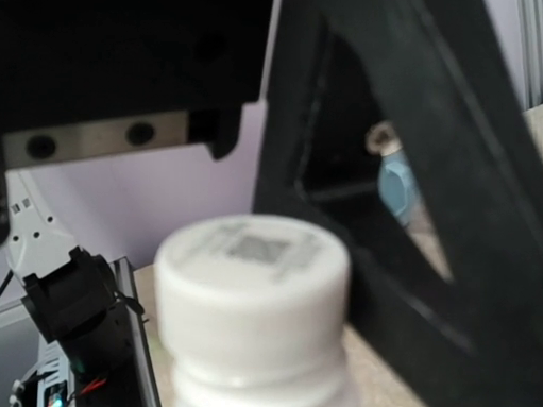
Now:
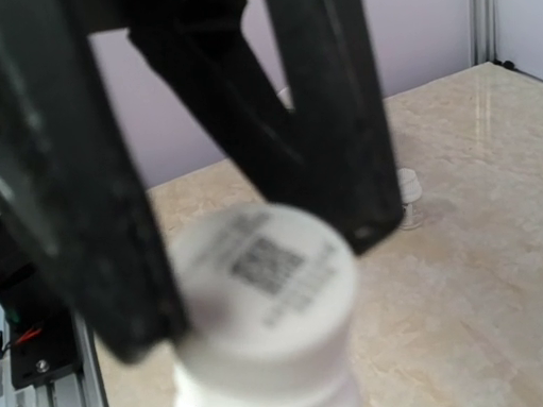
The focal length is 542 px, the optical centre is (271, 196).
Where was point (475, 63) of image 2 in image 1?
[530, 106]
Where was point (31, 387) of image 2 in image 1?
out of view
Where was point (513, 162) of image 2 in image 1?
out of view
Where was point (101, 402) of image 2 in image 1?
out of view
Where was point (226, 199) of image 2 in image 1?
hidden
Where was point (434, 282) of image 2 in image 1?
hidden
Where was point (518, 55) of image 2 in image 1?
out of view
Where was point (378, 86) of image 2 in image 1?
moved
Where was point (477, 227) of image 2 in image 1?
hidden
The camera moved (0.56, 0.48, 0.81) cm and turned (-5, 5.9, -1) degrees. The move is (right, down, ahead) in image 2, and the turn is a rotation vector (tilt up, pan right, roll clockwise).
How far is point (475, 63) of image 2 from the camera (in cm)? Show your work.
In image 1: (530, 106)
Lens distortion: too large to triangulate
Depth by eye ~ 91.3 cm
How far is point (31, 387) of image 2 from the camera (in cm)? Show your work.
In image 1: out of view, so can't triangulate
Depth by eye ~ 45.9 cm
